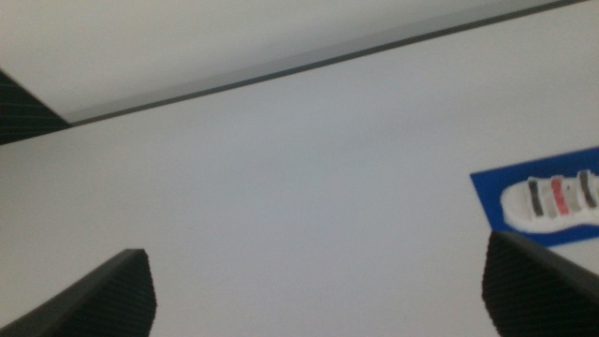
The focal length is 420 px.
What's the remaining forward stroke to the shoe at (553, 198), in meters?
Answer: Approx. 0.309 m.
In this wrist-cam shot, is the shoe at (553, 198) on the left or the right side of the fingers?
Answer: Confirmed: right.
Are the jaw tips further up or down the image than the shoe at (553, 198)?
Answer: The jaw tips are further down in the image.
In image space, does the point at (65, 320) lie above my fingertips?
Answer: No.
